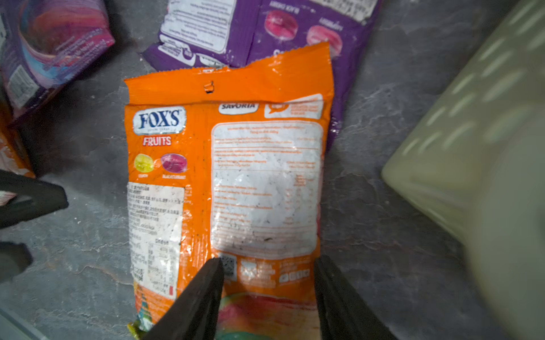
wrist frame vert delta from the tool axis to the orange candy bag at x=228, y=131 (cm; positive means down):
-5.7
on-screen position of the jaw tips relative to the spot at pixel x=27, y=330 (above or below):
above
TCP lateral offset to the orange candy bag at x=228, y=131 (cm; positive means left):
+2.3
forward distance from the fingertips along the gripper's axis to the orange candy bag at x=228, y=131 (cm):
3.7
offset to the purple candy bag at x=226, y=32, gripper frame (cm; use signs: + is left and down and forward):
+2.5, -10.2, +6.5
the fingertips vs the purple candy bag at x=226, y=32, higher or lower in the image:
lower
